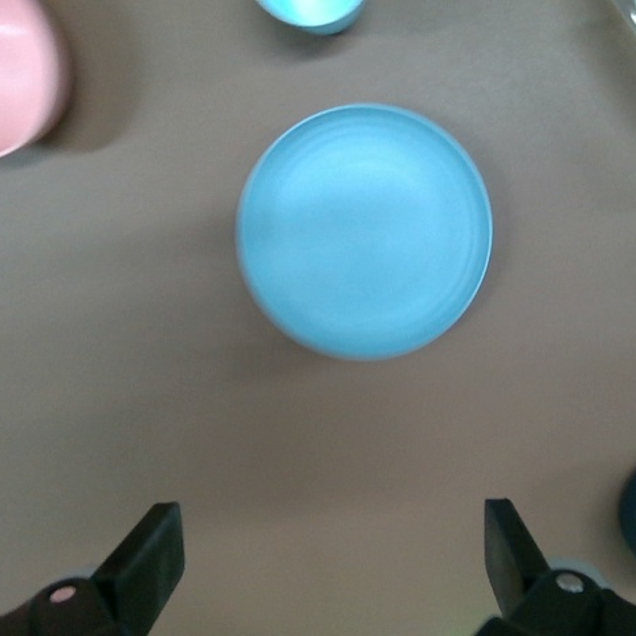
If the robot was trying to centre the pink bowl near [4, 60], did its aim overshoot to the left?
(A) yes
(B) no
B
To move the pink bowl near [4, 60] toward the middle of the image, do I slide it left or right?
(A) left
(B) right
B
